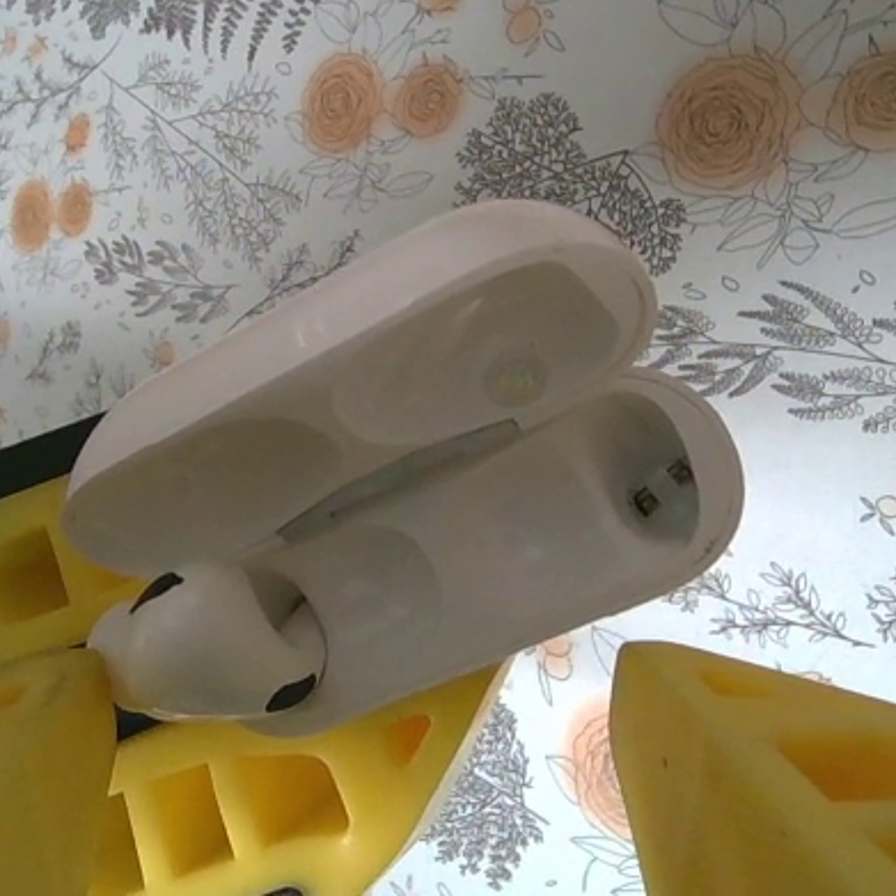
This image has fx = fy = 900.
- est. length of the earbud: 2.4 centimetres
- the earbud_width: 1.5 centimetres
- the earbud seen at (x=221, y=642)–the charging case seen at (x=429, y=443) distance: 2.8 centimetres
